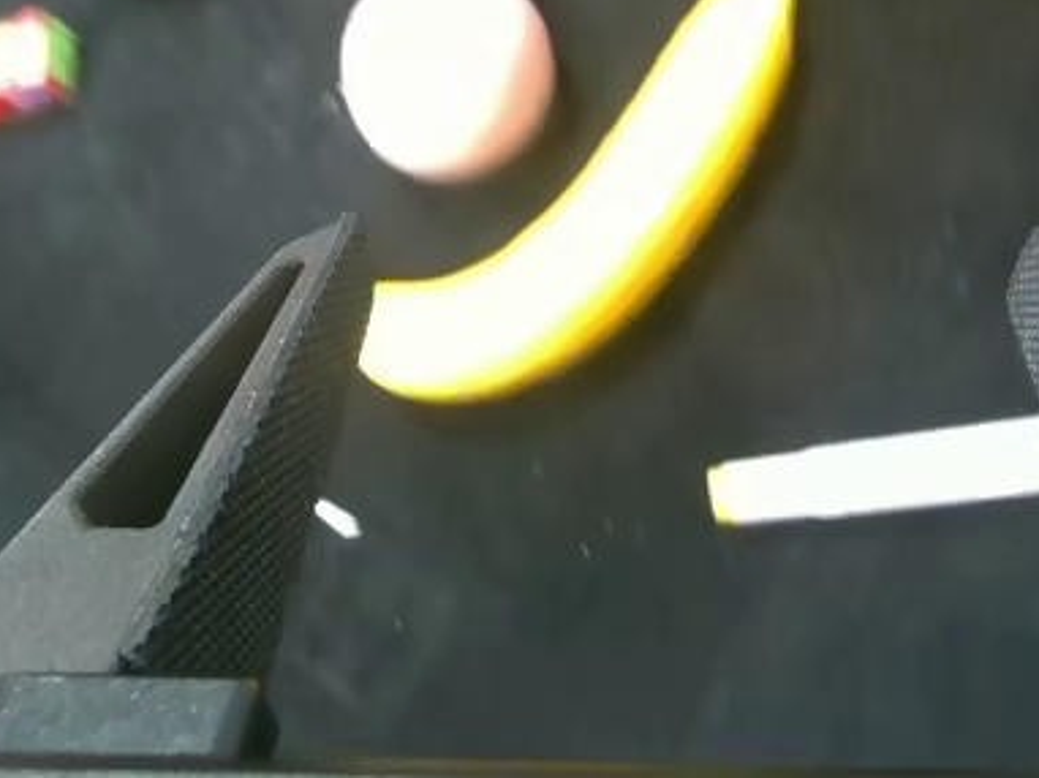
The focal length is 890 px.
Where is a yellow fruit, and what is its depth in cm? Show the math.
Position in the image: (477, 330)
Opposite edges: (401, 393), (790, 44)
Size in the image = √((790 - 401)² + (393 - 44)²) = 523 px
Physical size ≈ 15.8 cm
Distance from the camera = focal length · physical size / size in the image = 890 · 15.8 / 523 = 26.9 cm
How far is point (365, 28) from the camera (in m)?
0.277
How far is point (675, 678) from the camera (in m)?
0.253
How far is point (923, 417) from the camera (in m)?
0.250
